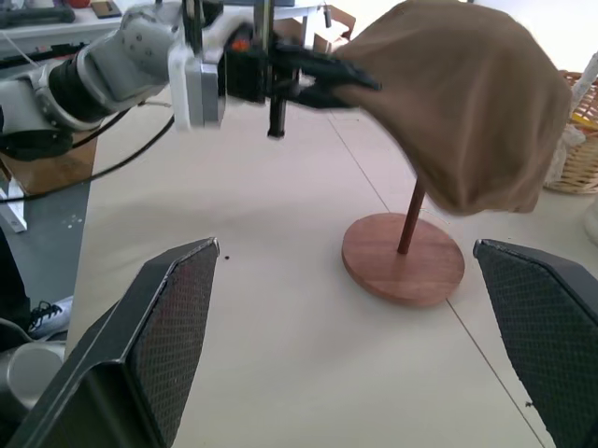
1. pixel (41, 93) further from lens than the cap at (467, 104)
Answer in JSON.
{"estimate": true}
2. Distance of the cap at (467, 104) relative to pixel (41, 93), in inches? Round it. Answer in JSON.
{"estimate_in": 15}
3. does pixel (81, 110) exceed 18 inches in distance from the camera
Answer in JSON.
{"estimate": false}
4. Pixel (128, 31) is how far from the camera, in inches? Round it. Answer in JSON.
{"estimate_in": 12}
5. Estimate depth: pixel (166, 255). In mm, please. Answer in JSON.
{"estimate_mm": 82}
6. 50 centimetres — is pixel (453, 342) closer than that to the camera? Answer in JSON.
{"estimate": true}
